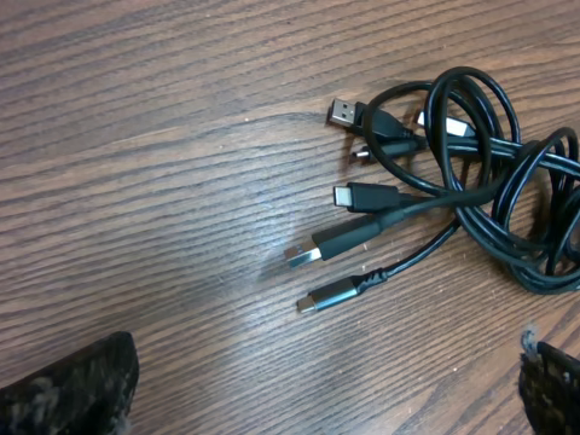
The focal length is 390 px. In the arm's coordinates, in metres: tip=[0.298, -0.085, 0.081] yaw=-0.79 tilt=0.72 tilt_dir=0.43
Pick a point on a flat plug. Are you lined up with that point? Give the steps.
Flat plug: pixel (303, 256)
Where the gripper would land, going straight down: (273, 330)
Error right in the picture: about 0.003 m
Error up in the picture: about 0.030 m
Picture right, in the arm's axes = (cos(yaw), sin(yaw)) = (cos(-0.79), sin(-0.79)) = (0.704, -0.710)
Picture up, in the arm's axes = (-sin(yaw), cos(yaw)) = (0.710, 0.704)
Move = error right * picture right + error up * picture up = 0.003 * (0.704, -0.710) + 0.030 * (0.710, 0.704) = (0.023, 0.019) m
Goal = tip + move = (0.298, -0.085) + (0.023, 0.019) = (0.321, -0.066) m
Distance to move = sqrt(0.023^2 + 0.019^2) = 0.030 m
Lined up (within 0.02 m)? 0.030 >= 0.02, so no
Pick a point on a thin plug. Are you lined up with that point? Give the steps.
Thin plug: pixel (315, 302)
Where the gripper would land, going straight down: (273, 330)
Error right in the picture: about 0.018 m
Error up in the picture: about 0.014 m
Picture right, in the arm's axes = (cos(yaw), sin(yaw)) = (cos(-0.79), sin(-0.79)) = (0.704, -0.710)
Picture up, in the arm's axes = (-sin(yaw), cos(yaw)) = (0.710, 0.704)
Move = error right * picture right + error up * picture up = 0.018 * (0.704, -0.710) + 0.014 * (0.710, 0.704) = (0.023, -0.003) m
Goal = tip + move = (0.298, -0.085) + (0.023, -0.003) = (0.321, -0.088) m
Distance to move = sqrt(0.023^2 + (-0.003)^2) = 0.023 m
Lined up (within 0.02 m)? 0.023 >= 0.02, so no
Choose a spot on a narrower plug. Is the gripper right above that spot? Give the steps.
Narrower plug: pixel (349, 196)
Where the gripper would land, going straight down: (273, 330)
Error right in the picture: about 0.020 m
Error up in the picture: about 0.054 m
Picture right, in the arm's axes = (cos(yaw), sin(yaw)) = (cos(-0.79), sin(-0.79)) = (0.704, -0.710)
Picture up, in the arm's axes = (-sin(yaw), cos(yaw)) = (0.710, 0.704)
Move = error right * picture right + error up * picture up = 0.020 * (0.704, -0.710) + 0.054 * (0.710, 0.704) = (0.052, 0.024) m
Goal = tip + move = (0.298, -0.085) + (0.052, 0.024) = (0.350, -0.061) m
Distance to move = sqrt(0.052^2 + 0.024^2) = 0.057 m
Lined up (within 0.02 m)? 0.057 >= 0.02, so no
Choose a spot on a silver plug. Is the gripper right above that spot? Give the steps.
Silver plug: pixel (342, 112)
Where the gripper would land, going straight down: (273, 330)
Error right in the picture: about 0.029 m
Error up in the picture: about 0.110 m
Picture right, in the arm's axes = (cos(yaw), sin(yaw)) = (cos(-0.79), sin(-0.79)) = (0.704, -0.710)
Picture up, in the arm's axes = (-sin(yaw), cos(yaw)) = (0.710, 0.704)
Move = error right * picture right + error up * picture up = 0.029 * (0.704, -0.710) + 0.110 * (0.710, 0.704) = (0.099, 0.057) m
Goal = tip + move = (0.298, -0.085) + (0.099, 0.057) = (0.397, -0.028) m
Distance to move = sqrt(0.099^2 + 0.057^2) = 0.114 m
Lined up (within 0.02 m)? 0.114 >= 0.02, so no
